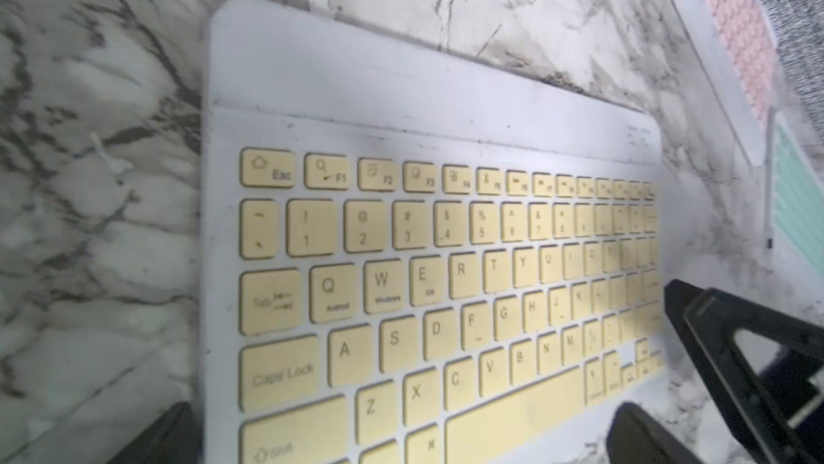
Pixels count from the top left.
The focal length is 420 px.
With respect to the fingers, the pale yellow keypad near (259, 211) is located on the left.
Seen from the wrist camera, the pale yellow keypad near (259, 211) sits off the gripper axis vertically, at 3.7cm up.
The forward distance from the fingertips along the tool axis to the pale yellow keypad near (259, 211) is 2.6cm.
